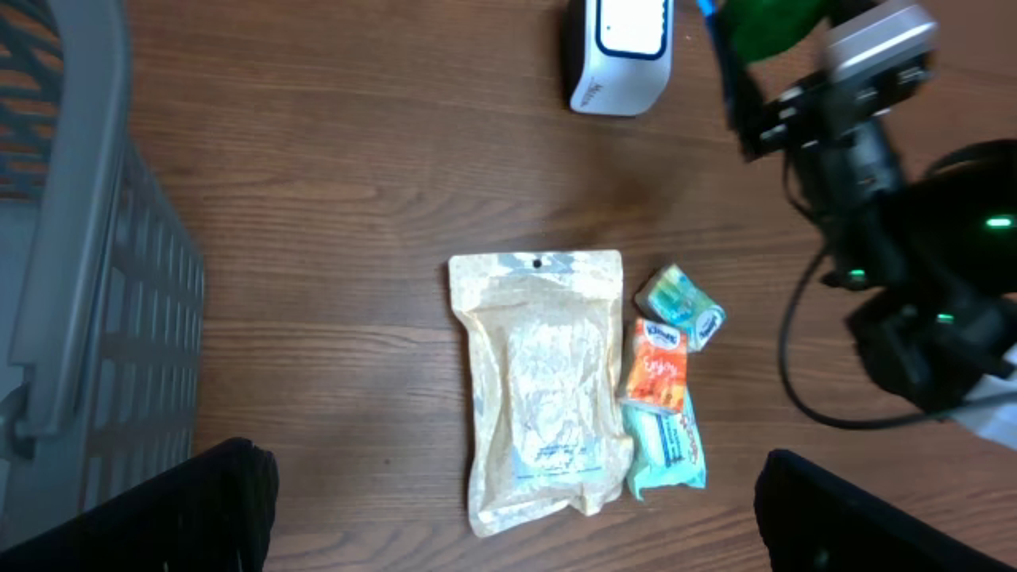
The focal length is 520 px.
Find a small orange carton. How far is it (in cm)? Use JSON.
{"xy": [658, 355], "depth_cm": 44.7}
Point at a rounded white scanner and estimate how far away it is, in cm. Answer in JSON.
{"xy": [615, 34], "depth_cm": 46.6}
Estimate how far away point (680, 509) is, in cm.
47.8
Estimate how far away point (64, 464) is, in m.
0.14
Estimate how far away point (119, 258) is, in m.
0.20
